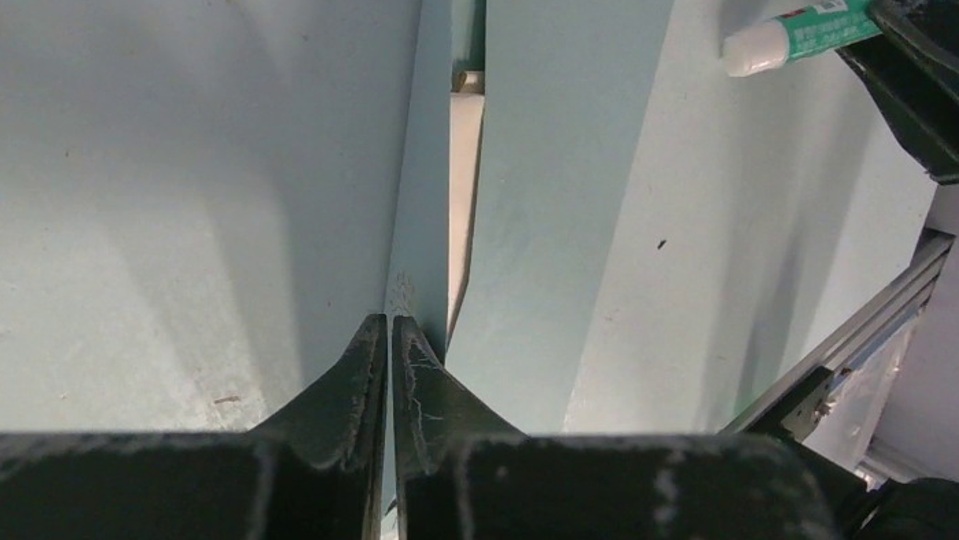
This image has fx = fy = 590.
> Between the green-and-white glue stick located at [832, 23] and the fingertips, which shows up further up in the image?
the green-and-white glue stick located at [832, 23]
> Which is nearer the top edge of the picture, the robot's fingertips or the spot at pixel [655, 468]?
the robot's fingertips
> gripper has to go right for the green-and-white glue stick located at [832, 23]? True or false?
true
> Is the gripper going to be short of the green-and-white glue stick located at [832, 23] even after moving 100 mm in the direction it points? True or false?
true
